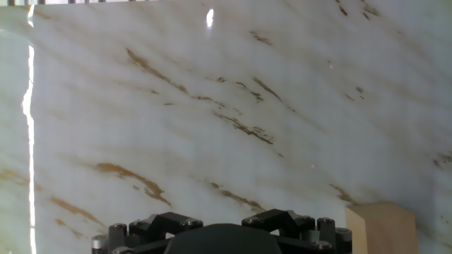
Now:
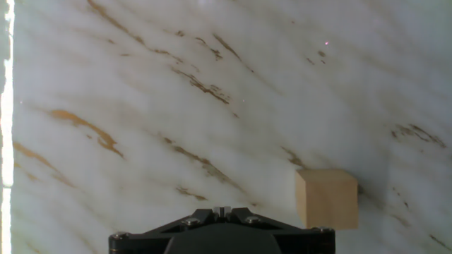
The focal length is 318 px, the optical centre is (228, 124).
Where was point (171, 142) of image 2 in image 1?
[218, 187]
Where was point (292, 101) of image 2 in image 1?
[335, 138]
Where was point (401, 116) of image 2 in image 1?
[441, 144]
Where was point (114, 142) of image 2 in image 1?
[161, 191]
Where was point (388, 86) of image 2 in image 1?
[426, 116]
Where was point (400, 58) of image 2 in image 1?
[434, 89]
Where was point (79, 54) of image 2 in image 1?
[122, 106]
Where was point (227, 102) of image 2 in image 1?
[271, 143]
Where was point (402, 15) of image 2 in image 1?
[431, 49]
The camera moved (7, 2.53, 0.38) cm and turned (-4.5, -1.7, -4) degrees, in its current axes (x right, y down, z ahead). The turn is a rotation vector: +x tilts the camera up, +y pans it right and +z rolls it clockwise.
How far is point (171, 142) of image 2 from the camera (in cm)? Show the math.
Match in image 1: (218, 187)
Lens distortion: small
Corrected for the turn = (218, 187) rotated by (4.5, 1.7, 4) degrees = (224, 161)
Shift in x = 224 − 171 = 53 px
Pixels from centre = 224 − 228 = -4 px
Depth = (focal length × move right − pixels from centre × move ahead) ÷ shift = (318 × 7 − (-4) × 0.38) ÷ 53 = (2226 − (-1.52)) ÷ 53 = 2227.52 ÷ 53 = 42.0 cm
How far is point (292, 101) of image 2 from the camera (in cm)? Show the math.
Match in image 1: (335, 138)
Lens distortion: small
Corrected for the turn = (335, 138) rotated by (4.5, 1.7, 4) degrees = (345, 121)
Shift in x = 345 − 292 = 53 px
Pixels from centre = 345 − 228 = 117 px
Depth = (focal length × move right − pixels from centre × move ahead) ÷ shift = (318 × 7 − 117 × 0.38) ÷ 53 = (2226 − 44.46) ÷ 53 = 2181.54 ÷ 53 = 41.2 cm
